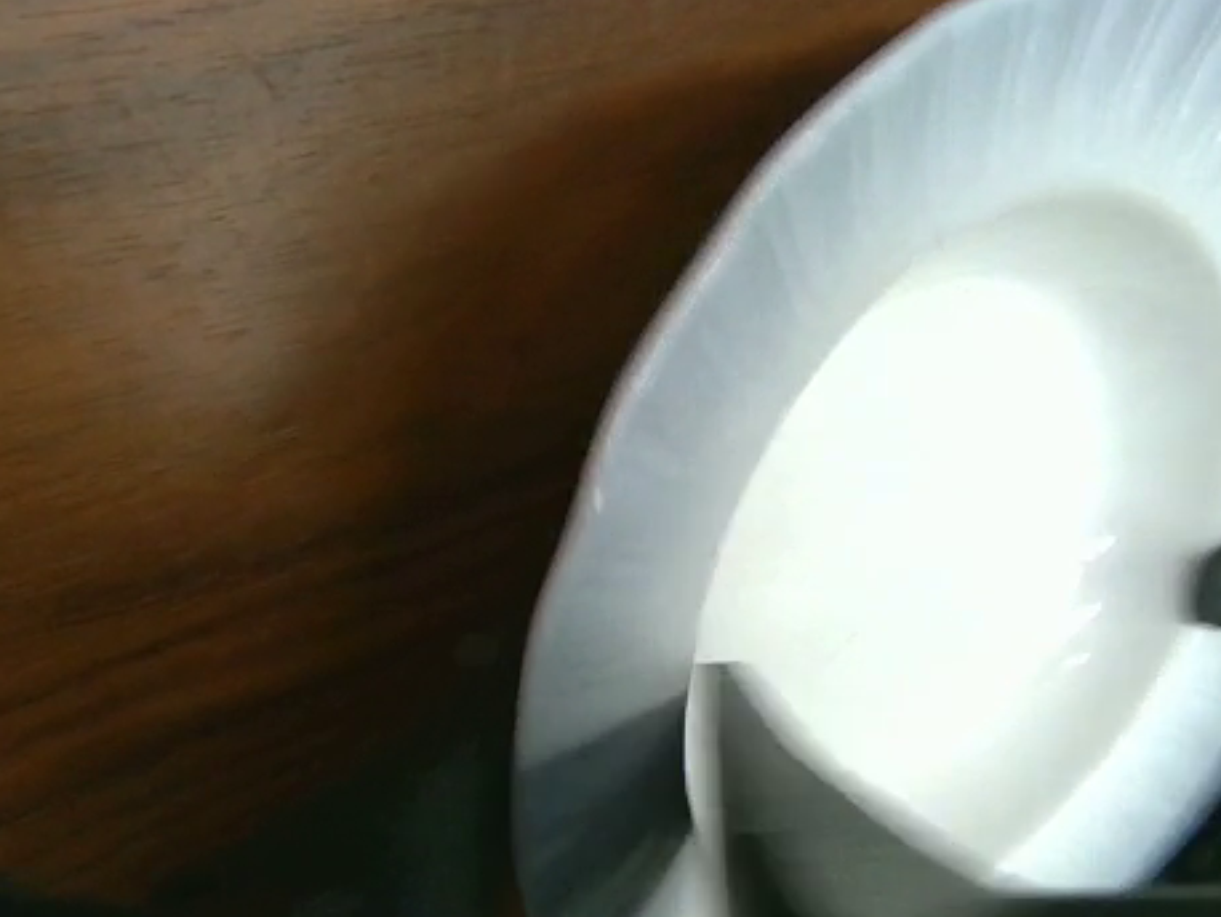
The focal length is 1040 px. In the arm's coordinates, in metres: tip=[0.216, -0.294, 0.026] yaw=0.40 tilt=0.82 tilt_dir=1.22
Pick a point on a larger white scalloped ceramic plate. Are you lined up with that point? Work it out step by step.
Larger white scalloped ceramic plate: pixel (1107, 182)
Spot straight below the gripper: (548, 643)
Offset right in the picture ~ 0.068 m
Offset up in the picture ~ 0.069 m
Picture right, in the arm's axes = (cos(yaw), sin(yaw)) = (cos(0.40), sin(0.40)) = (0.921, 0.389)
Picture up, in the arm's axes = (-sin(yaw), cos(yaw)) = (-0.389, 0.921)
Move = offset right * picture right + offset up * picture up = 0.068 * (0.921, 0.389) + 0.069 * (-0.389, 0.921) = (0.036, 0.090) m
Goal = tip + move = (0.216, -0.294) + (0.036, 0.090) = (0.252, -0.204) m
Length of the move = sqrt(0.036**2 + 0.090**2) = 0.097 m
Lined up (within 0.02 m)? 0.097 >= 0.02, so no
